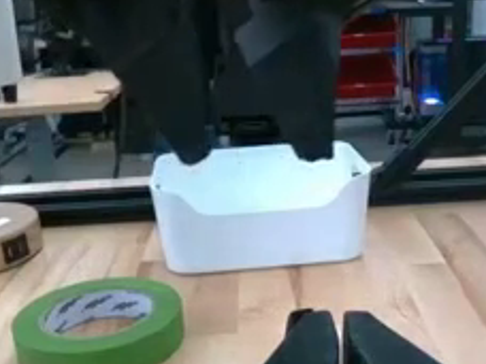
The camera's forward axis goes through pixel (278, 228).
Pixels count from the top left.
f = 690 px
<question>Determine the 3D coordinates of the green tape in the camera frame, defined as x forward, y right, z down, and express them in cm.</question>
<answer>(45.0, -13.2, 8.6)</answer>
